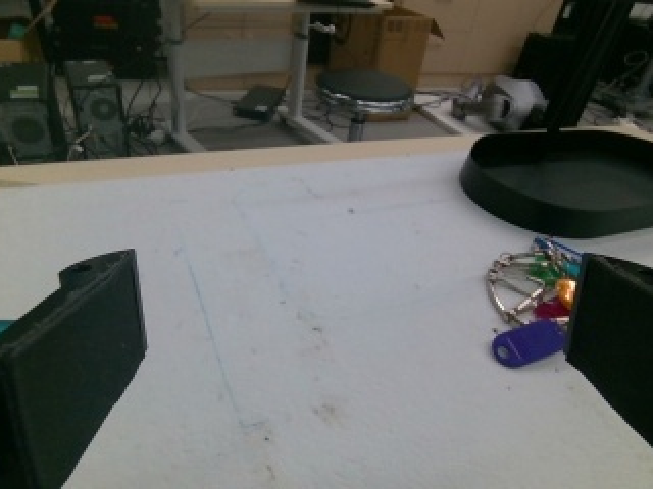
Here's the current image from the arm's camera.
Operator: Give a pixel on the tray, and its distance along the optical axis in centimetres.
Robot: (592, 184), 49.5 centimeters
